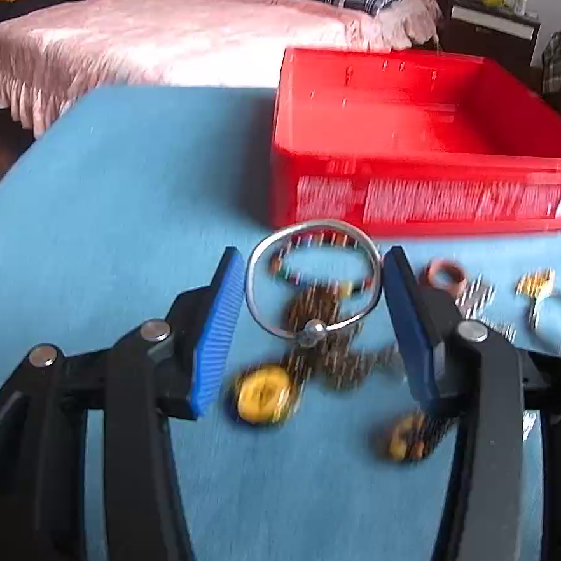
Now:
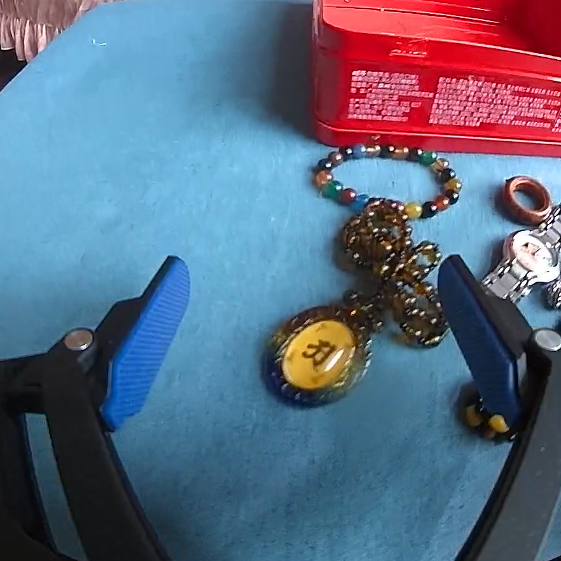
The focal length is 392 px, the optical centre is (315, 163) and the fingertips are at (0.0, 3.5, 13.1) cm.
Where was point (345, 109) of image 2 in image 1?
[293, 211]
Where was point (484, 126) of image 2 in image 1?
[411, 217]
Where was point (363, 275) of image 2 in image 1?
[301, 340]
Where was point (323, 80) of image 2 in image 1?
[276, 187]
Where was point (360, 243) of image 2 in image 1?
[301, 316]
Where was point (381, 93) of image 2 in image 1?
[322, 197]
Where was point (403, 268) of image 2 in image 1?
[333, 336]
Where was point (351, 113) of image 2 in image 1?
[298, 214]
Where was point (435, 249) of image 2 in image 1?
[359, 320]
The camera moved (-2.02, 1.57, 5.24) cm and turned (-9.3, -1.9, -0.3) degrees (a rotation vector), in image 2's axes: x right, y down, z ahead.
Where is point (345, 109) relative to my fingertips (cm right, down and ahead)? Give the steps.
Match in image 1: (293, 211)
Lens distortion: small
Corrected for the turn = (293, 211) rotated by (9.3, 1.9, 0.3) degrees = (306, 147)
Disparity in x = 306 - 345 = -39 px
Pixels from centre = 306 - 315 = -9 px
Depth = (focal length * move right - pixels from centre * move ahead) / disparity = (392 * (-2.02) - (-9) * 5.24) / (-39) = (-791.84 - (-47.16)) / (-39) = -744.68 / (-39) = 19.1 cm
Right of the camera = (x - centre x) * depth / focal length = (345 - 315) * 19.1 / 392 = 1.5 cm
Down from the camera = (y - centre y) * depth / focal length = (109 - 163) * 19.1 / 392 = -2.6 cm
From the fingertips = (right, down, depth) - fingertips = (1.5, -2.6, 19.1) - (0.0, 3.5, 13.1) = (1.5, -6.1, 6.0) cm
Would closing now pinch that exact spot? no
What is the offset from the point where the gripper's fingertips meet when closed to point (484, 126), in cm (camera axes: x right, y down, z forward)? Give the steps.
Match in image 1: (411, 217)
Lens distortion: too large to triangulate
Depth by eye ~ 20.1 cm
Right of the camera ~ 9.3 cm
Down from the camera ~ -2.1 cm
From the fingertips = (right, down, depth) - fingertips = (9.3, -2.1, 20.1) - (0.0, 3.5, 13.1) = (9.3, -5.6, 7.0) cm
Would closing now pinch that exact spot? no
